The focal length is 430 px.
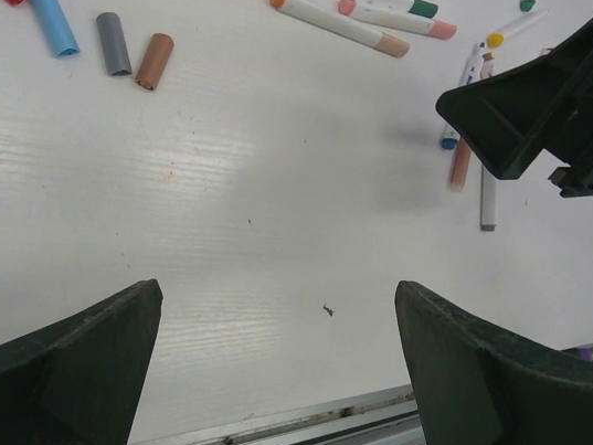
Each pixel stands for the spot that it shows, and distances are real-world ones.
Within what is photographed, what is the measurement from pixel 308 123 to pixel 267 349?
16.0cm

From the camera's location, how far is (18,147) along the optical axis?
21.5 cm

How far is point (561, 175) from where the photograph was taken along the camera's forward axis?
24.1 cm

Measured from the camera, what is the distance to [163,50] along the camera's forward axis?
0.246m

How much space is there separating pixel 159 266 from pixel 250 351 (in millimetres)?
85

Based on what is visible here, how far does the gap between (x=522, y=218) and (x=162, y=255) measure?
0.379 meters

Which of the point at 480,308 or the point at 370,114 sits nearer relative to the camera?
the point at 370,114

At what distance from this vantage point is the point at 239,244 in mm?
280

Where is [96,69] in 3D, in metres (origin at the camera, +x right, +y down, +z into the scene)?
(-0.107, -0.082, 0.234)

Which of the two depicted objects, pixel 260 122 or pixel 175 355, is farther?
pixel 260 122

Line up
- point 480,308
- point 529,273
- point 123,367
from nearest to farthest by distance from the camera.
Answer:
point 123,367 → point 480,308 → point 529,273

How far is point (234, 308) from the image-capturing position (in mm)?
279

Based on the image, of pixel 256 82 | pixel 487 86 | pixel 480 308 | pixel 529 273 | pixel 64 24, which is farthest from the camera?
pixel 529 273

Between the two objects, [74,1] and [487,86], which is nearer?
[74,1]

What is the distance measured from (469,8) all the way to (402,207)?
7.94 inches

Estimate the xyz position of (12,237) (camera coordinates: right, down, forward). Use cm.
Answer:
(-14.2, 0.8, 21.3)

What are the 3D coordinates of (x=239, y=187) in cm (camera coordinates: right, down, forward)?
(-3.7, -2.2, 28.0)

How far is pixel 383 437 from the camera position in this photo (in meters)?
0.355

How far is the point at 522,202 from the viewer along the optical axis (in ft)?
1.499

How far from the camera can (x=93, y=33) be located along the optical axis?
23.3cm

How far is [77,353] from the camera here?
0.093m

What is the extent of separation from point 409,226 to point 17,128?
283 mm

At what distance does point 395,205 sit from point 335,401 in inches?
6.40
